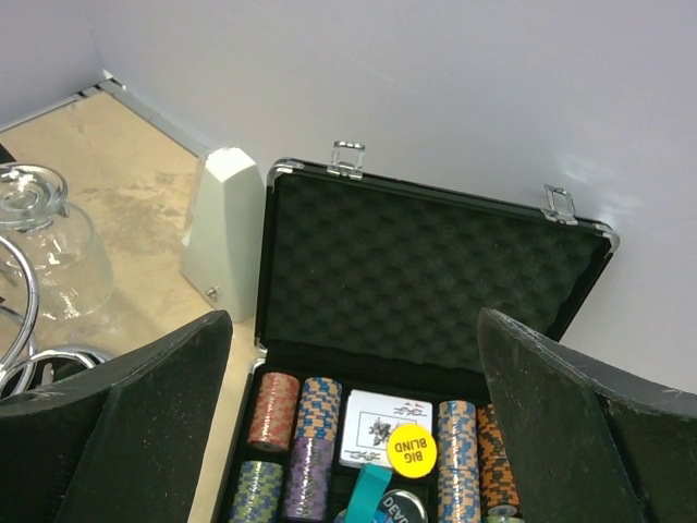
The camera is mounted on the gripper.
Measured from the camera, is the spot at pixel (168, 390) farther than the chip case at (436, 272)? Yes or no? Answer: no
